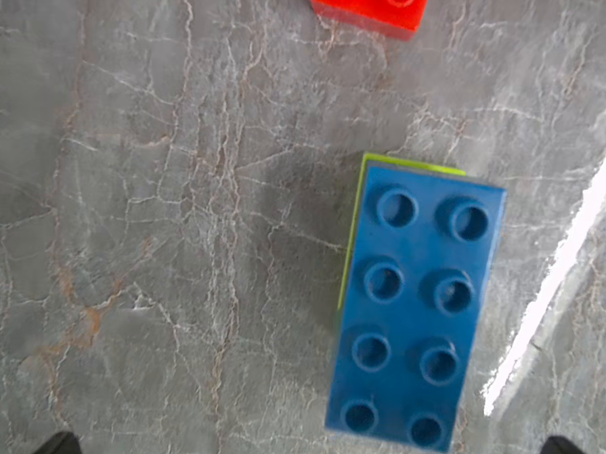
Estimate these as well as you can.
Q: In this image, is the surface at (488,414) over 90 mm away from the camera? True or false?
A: True
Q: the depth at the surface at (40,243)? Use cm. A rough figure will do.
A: 16 cm
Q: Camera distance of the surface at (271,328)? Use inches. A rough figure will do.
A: 6 in
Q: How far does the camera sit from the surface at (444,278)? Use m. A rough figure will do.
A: 0.10 m
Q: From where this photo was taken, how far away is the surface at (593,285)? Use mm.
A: 146 mm
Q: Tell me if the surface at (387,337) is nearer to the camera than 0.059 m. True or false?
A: False
